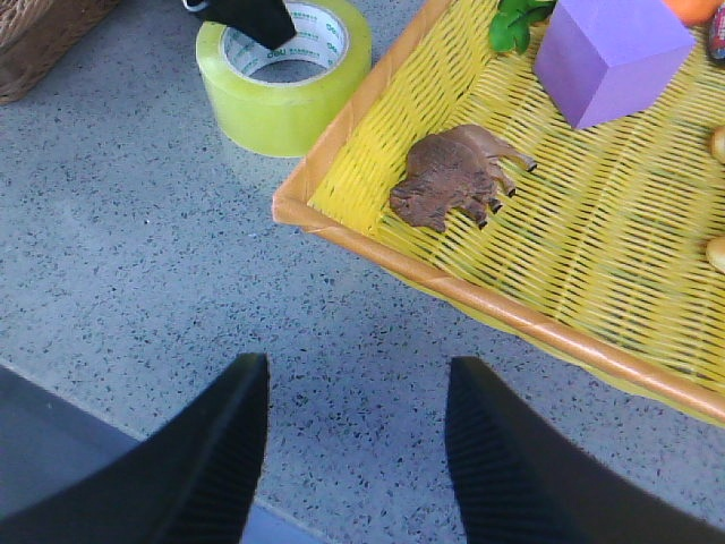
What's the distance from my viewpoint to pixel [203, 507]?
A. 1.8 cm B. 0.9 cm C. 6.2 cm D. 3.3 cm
C.
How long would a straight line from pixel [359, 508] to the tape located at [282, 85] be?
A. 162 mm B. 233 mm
B.
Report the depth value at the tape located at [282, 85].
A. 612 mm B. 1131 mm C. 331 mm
C.
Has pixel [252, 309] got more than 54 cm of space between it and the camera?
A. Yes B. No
B.
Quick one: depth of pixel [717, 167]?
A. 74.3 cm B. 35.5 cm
B.
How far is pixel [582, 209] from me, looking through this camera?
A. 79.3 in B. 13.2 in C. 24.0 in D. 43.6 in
B.
